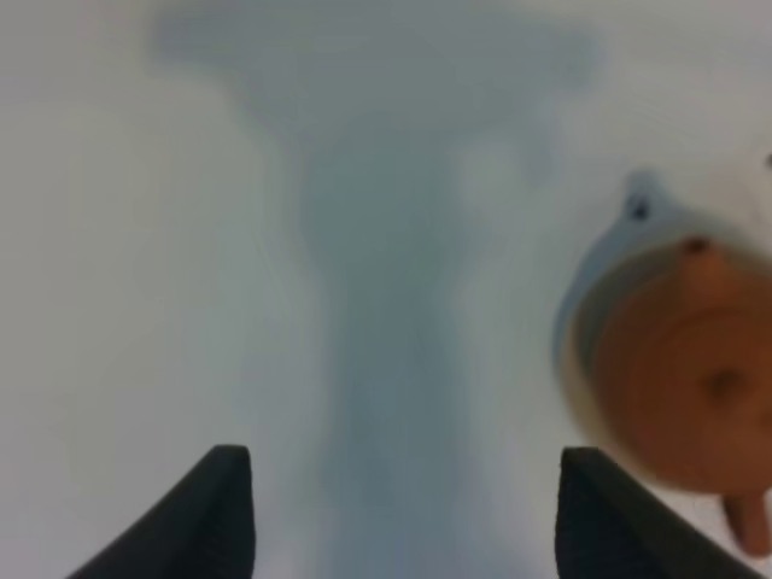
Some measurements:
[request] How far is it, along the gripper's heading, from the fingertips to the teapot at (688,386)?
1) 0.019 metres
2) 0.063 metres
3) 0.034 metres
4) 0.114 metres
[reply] 4)
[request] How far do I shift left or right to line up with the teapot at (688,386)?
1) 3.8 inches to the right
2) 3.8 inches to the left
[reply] 1)
